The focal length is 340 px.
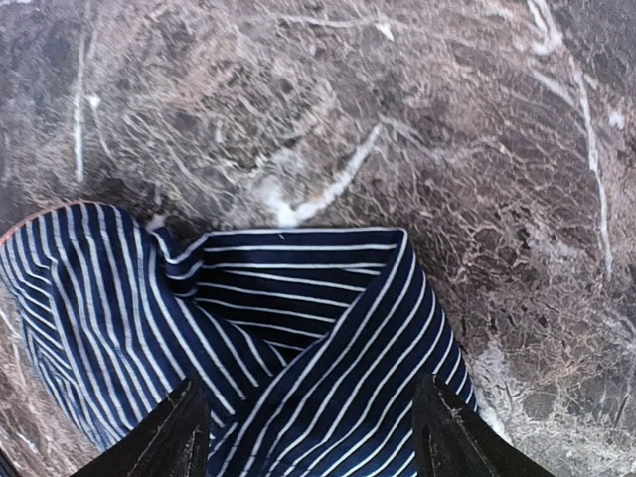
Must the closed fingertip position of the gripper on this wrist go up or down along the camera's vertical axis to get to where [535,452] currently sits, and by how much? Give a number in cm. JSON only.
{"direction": "down", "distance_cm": 4.0}

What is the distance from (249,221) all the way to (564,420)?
15.5 cm

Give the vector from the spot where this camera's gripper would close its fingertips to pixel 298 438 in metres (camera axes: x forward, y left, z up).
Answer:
(0.007, 0.004, -0.015)

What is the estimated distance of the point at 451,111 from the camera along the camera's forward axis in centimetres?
10.7

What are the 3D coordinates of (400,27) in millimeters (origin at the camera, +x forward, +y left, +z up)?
(108, -35, 80)

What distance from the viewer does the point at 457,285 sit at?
0.110 m

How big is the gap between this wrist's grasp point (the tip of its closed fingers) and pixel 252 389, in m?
0.022

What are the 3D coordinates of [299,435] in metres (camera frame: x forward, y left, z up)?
(0.100, 0.003, -0.066)

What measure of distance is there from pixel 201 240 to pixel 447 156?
93mm

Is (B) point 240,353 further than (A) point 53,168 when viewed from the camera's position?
No

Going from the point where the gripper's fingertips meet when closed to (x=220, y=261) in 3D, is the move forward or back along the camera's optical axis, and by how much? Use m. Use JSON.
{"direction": "forward", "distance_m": 0.029}

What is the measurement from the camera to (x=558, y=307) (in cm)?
10.1

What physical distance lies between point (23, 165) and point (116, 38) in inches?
3.96

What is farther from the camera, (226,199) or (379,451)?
(226,199)

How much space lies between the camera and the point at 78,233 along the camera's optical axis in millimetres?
109

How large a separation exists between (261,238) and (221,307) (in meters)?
0.030

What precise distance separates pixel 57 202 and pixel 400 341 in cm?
18.1

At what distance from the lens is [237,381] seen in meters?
0.106

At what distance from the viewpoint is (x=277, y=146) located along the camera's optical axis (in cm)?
12.1

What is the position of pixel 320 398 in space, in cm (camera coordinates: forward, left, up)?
(10.0, -0.4, -5.1)

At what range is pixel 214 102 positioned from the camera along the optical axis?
0.414 feet

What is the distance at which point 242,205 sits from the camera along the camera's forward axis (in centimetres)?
12.5

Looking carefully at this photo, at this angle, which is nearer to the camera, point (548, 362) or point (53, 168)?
point (548, 362)

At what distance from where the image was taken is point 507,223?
10.5 cm

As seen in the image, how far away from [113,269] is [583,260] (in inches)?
6.84
